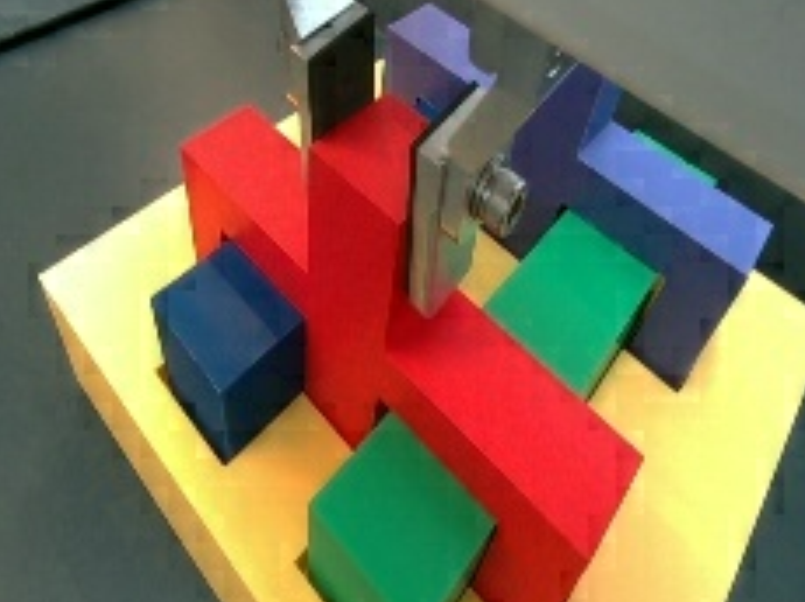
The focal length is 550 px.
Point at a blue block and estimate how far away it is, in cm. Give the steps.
Pixel: (232, 344)
Edge pixels: (174, 390), (289, 304)
Size in the image = √((289 − 174)² + (390 − 304)²) = 144 px
Real size ≈ 4.6 cm
Distance from the camera = focal length × real size / size in the image = 550 × 4.6 / 144 = 17.6 cm
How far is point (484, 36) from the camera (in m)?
0.098
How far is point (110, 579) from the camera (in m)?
0.207
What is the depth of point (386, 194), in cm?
12.6
